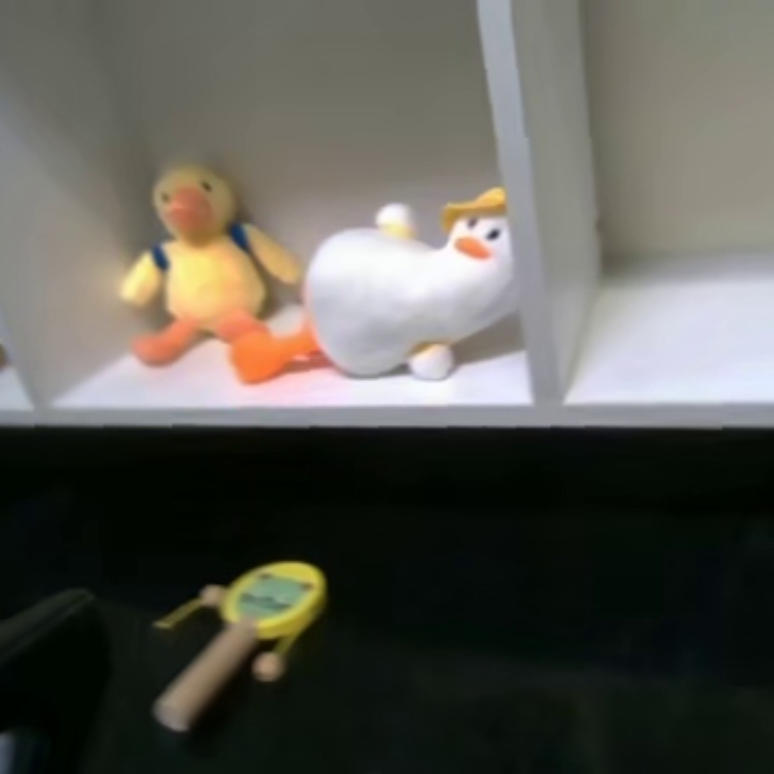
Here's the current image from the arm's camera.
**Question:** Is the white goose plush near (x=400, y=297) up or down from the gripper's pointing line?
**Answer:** down

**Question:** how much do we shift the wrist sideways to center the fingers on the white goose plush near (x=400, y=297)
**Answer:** left: 2.6 cm

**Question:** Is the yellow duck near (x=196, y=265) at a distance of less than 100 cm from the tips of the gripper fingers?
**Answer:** yes

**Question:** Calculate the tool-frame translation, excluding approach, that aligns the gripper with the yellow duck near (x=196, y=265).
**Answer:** left: 16.8 cm, then down: 7.1 cm

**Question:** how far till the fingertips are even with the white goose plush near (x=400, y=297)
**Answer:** 25.3 cm

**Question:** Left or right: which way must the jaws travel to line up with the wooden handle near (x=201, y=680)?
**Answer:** left

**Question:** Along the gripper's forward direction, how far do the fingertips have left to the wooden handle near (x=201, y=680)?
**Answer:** 13.5 cm

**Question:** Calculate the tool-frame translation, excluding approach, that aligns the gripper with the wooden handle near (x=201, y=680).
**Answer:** left: 10.8 cm, then down: 18.2 cm

